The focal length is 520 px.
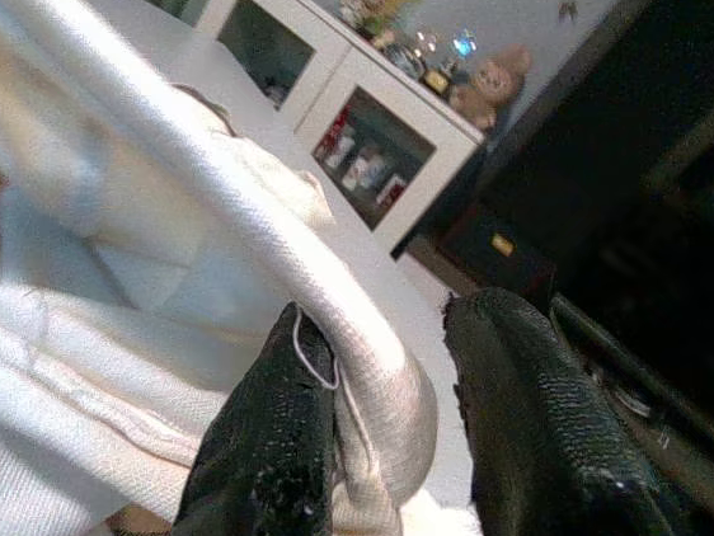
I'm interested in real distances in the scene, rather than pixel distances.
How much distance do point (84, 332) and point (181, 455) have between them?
1.28 inches

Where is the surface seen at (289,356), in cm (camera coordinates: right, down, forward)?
(-1.0, 1.3, 7.5)

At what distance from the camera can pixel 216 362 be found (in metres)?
0.11

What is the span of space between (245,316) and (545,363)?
61 mm

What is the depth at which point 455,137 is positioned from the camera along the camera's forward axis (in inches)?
45.75

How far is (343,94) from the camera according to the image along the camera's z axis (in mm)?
1208

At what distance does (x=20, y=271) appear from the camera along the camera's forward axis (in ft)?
0.35

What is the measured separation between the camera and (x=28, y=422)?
0.09m

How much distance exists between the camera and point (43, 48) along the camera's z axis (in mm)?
71

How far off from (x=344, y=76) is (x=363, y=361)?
3.966 feet

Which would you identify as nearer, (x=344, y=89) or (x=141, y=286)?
(x=141, y=286)

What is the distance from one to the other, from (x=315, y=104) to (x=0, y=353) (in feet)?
3.95

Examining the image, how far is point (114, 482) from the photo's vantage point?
9.6cm

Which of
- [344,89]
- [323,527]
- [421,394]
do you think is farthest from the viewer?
[344,89]

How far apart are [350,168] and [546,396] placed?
1282 mm

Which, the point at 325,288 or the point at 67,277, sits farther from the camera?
the point at 67,277

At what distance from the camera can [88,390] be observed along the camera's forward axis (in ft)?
0.33

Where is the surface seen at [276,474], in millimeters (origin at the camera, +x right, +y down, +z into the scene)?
(-9, 24, 60)

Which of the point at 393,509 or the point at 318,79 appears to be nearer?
the point at 393,509

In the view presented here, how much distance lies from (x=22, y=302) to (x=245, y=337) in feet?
0.15

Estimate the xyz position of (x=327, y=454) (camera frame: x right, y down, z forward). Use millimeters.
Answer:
(-4, 24, 66)

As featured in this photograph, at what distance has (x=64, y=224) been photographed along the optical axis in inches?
4.41

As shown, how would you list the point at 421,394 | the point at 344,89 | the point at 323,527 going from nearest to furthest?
the point at 323,527
the point at 421,394
the point at 344,89
